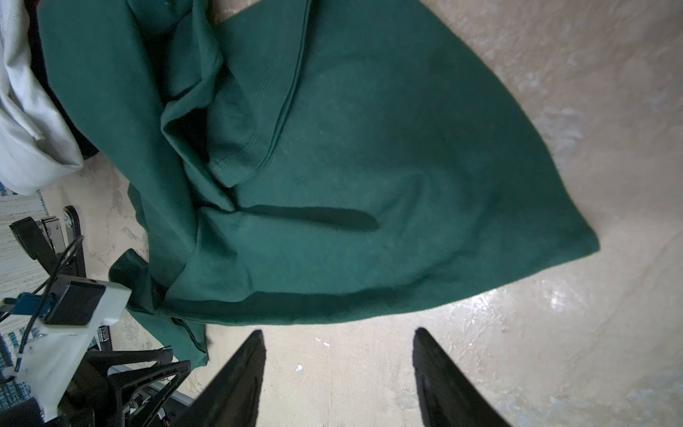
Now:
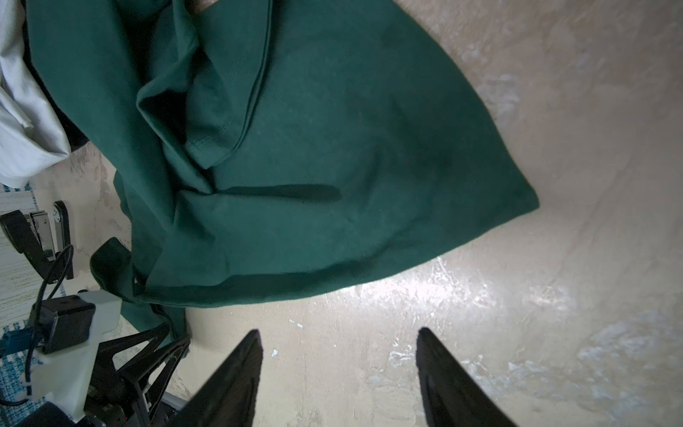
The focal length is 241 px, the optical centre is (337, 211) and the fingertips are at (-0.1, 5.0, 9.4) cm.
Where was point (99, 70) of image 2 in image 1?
[119, 92]
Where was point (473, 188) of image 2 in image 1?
[525, 225]
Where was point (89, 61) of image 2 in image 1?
[109, 82]
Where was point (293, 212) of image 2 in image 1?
[324, 237]
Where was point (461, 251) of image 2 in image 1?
[507, 286]
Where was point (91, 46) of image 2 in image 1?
[110, 66]
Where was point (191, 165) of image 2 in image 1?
[213, 183]
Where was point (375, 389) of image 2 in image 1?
[405, 410]
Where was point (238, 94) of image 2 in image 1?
[265, 113]
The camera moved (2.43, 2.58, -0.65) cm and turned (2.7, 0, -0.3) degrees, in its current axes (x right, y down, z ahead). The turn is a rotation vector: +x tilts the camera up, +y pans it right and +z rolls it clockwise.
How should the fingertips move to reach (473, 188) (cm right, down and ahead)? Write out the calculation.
In image 1: (525, 225)
Lens distortion: small
Corrected for the turn = (525, 225) rotated by (-2.7, 0, 0.3) degrees = (526, 237)
Parallax in x = 526 - 473 = 53 px
Pixels from centre = 526 - 337 = 189 px
Depth = (focal length * move right - pixels from centre * move ahead) / parallax = (241 * 2.43 - 189 * (-0.65)) / 53 = (585.63 - (-122.85)) / 53 = 708.48 / 53 = 13.4 cm
Right of the camera = (x - centre x) * depth / focal length = (473 - 337) * 13.4 / 241 = 7.6 cm
Down from the camera = (y - centre y) * depth / focal length = (188 - 211) * 13.4 / 241 = -1.3 cm
From the fingertips = (right, down, depth) - fingertips = (7.6, -1.3, 13.4) - (-0.1, 5.0, 9.4) = (7.7, -6.3, 4.0) cm
Between the fingers? no
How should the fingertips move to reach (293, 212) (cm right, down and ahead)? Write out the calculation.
In image 1: (324, 237)
Lens distortion: small
Corrected for the turn = (324, 237) rotated by (-2.7, 0, 0.3) degrees = (324, 248)
Parallax in y = 248 - 212 = 36 px
Pixels from centre = 248 - 211 = 37 px
Depth = (focal length * move down - pixels from centre * move ahead) / parallax = (241 * 2.58 - 37 * (-0.65)) / 36 = (621.78 - (-24.05)) / 36 = 645.83 / 36 = 17.9 cm
Right of the camera = (x - centre x) * depth / focal length = (293 - 337) * 17.9 / 241 = -3.3 cm
Down from the camera = (y - centre y) * depth / focal length = (212 - 211) * 17.9 / 241 = 0.1 cm
From the fingertips = (right, down, depth) - fingertips = (-3.3, 0.1, 17.9) - (-0.1, 5.0, 9.4) = (-3.2, -4.9, 8.5) cm
Between the fingers? no
